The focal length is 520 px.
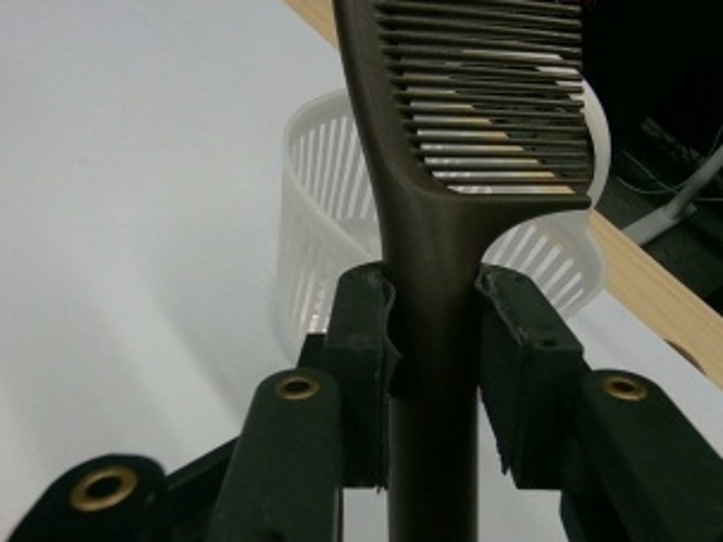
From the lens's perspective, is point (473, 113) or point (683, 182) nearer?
point (473, 113)

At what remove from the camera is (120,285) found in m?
0.256

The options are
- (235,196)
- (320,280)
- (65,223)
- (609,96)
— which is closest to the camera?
(320,280)

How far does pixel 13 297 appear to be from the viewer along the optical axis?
9.46 inches

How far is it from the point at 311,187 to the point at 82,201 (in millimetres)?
128

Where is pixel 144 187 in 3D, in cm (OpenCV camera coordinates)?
(-12.2, -4.7, 29.9)

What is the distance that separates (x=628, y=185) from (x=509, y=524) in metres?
1.643

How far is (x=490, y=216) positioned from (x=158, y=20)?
417 mm

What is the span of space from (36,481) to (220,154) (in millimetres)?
205

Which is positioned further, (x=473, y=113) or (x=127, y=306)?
(x=127, y=306)

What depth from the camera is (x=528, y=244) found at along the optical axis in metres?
0.226

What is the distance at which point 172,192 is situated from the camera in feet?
0.989

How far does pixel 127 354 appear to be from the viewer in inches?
9.22

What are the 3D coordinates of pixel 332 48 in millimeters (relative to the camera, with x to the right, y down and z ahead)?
(-24, -189, 445)

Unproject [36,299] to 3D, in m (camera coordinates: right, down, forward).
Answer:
(-0.147, 0.013, 0.242)

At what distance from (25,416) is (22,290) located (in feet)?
0.208

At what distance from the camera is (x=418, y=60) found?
0.086m

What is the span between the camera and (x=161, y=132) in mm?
331

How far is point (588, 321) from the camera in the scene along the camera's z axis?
30.4 centimetres

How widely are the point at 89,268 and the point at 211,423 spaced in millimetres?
101

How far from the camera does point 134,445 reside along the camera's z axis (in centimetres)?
21.1

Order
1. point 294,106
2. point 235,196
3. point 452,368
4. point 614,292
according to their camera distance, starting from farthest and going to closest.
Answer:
point 294,106 > point 614,292 > point 235,196 > point 452,368

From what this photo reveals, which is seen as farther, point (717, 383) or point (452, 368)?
point (717, 383)
